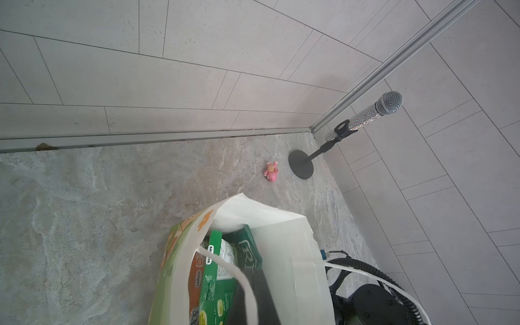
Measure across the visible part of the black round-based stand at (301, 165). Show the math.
True size: about 11.6 cm
Endpoints: (292, 151), (309, 177)
Size in the image = sqrt((309 - 292)^2 + (177 - 151)^2) = 31 px
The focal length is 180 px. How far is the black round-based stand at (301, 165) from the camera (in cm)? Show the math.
Distance = focal length * true size / size in the image = 180 * 11.6 / 31 = 67.4 cm
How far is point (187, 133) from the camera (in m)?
0.521
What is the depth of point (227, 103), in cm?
50.8
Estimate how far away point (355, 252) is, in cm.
67.8
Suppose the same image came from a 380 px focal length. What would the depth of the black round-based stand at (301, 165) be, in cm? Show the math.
Distance = focal length * true size / size in the image = 380 * 11.6 / 31 = 142.2 cm
